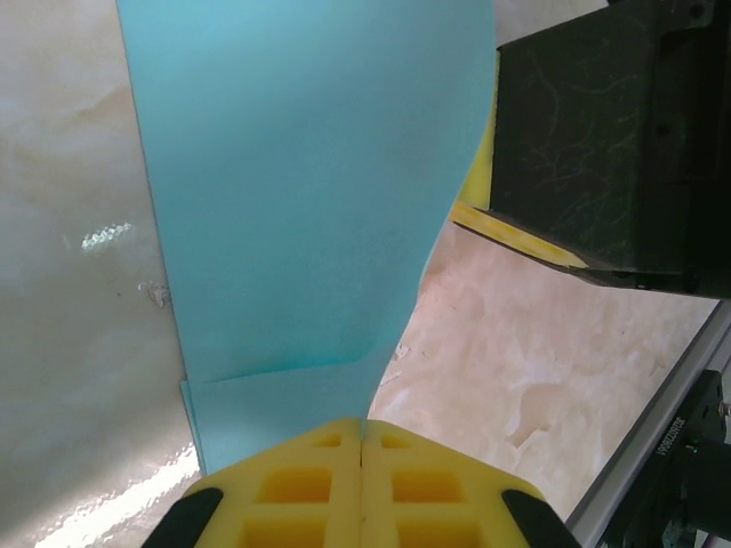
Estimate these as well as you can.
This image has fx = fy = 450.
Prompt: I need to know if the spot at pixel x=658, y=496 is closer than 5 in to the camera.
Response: No.

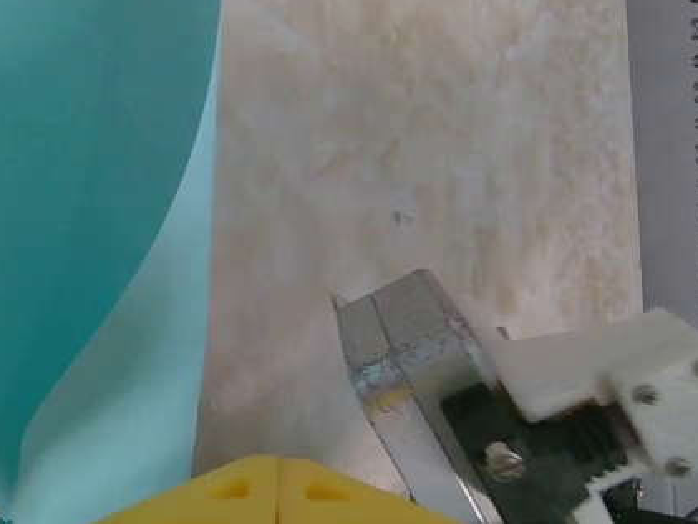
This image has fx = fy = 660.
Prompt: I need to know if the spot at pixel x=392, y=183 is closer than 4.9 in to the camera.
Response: No.

